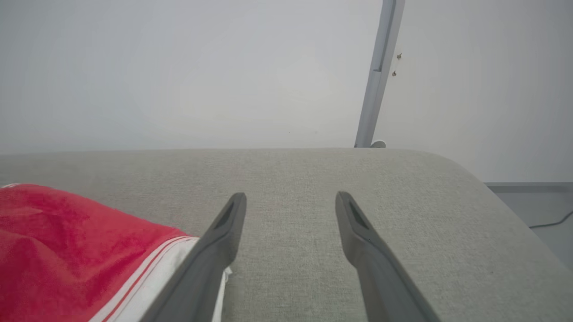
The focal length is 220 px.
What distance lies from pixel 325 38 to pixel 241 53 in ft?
0.57

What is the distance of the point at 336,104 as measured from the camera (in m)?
0.53

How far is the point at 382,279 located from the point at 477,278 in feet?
0.69

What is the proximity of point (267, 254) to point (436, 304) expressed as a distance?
15.0 centimetres

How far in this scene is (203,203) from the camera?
268 mm

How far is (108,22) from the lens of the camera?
399mm

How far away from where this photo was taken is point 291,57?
46.1 cm

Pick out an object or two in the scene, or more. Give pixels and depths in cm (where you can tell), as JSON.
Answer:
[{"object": "dark cable", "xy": [553, 223]}, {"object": "grey upright bar", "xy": [378, 76], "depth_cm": 53.4}, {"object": "floor", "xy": [523, 201], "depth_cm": 78.0}, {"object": "pale wall", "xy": [179, 67], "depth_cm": 45.5}]

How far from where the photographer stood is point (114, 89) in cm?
46.7

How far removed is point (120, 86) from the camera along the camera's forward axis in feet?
1.53

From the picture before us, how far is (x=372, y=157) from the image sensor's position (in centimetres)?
37.4

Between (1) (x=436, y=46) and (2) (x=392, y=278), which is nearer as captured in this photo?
(2) (x=392, y=278)

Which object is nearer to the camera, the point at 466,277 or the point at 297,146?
the point at 466,277

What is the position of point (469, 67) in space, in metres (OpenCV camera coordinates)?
(0.455, -0.231, 0.537)

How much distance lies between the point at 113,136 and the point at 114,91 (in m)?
0.12

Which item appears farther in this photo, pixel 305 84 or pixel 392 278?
pixel 305 84

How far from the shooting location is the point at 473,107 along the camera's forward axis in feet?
1.96

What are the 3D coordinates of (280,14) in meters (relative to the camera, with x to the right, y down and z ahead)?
(-0.011, -0.277, 0.416)
